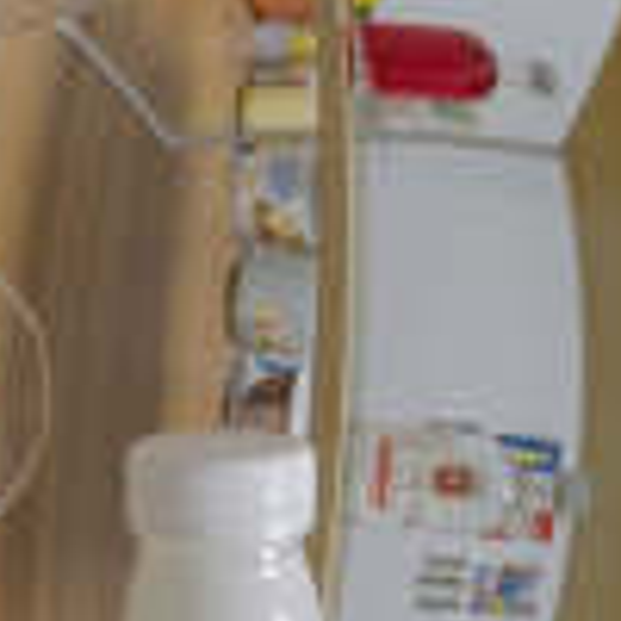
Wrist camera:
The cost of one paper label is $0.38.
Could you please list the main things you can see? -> Bottles, small containers, a shelf, wooden surface
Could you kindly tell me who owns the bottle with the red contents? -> Sorry, I can't tell from the photo.
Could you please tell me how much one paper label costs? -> One paper label costs $0.38.
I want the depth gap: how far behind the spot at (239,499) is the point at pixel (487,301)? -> Approximately 194.3 cm
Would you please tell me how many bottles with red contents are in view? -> There is one bottle with red contents in view.
